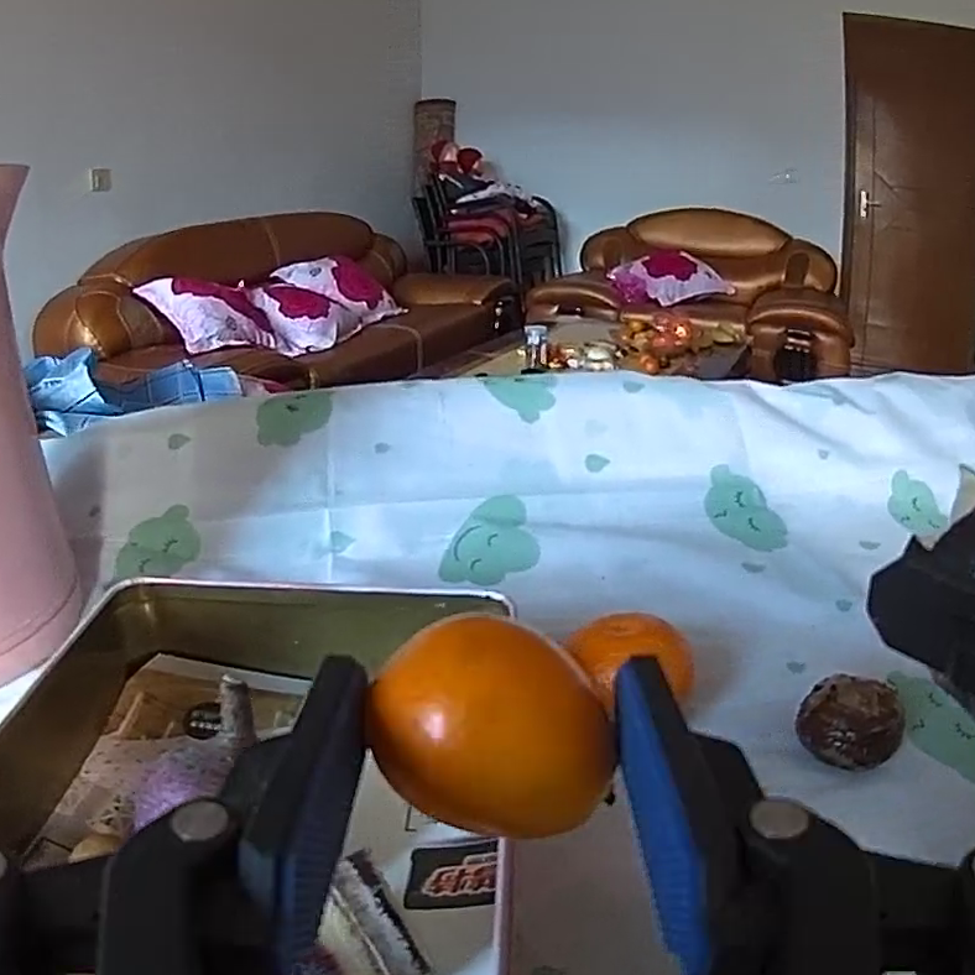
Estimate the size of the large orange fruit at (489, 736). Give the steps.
True size ≈ 3.2 cm
Edges: (427, 812), (562, 649)
Size in the image = sqrt((562 - 427)^2 + (812 - 649)^2) = 212 px
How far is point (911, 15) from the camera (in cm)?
315.0
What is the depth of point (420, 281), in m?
3.61
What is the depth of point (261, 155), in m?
3.25
